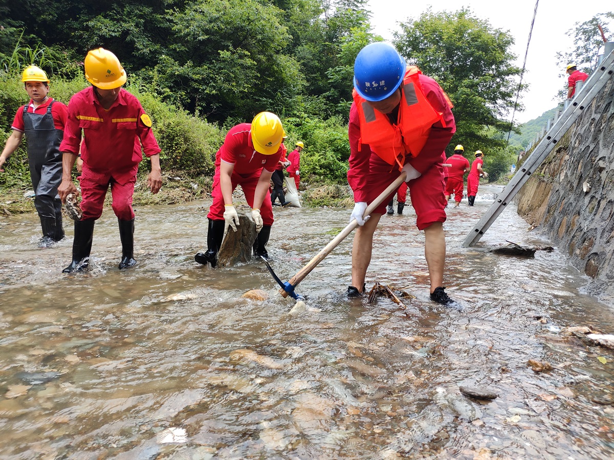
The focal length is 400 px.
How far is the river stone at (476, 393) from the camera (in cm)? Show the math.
Edges: (459, 389), (497, 396)
Physical span ≈ 15.2 cm
Apparent span = sqrt((497 - 459)^2 + (396 - 389)^2) = 39 px
Distance from the camera = focal length * physical span / apparent span = 400 * 15.2 / 39 = 155.9 cm
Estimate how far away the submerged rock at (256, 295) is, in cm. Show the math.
Edges: (241, 295), (268, 296)
Physical span ≈ 19.1 cm
Apparent span = sqrt((268 - 241)^2 + (296 - 295)^2) = 27 px
Distance from the camera = focal length * physical span / apparent span = 400 * 19.1 / 27 = 283.0 cm
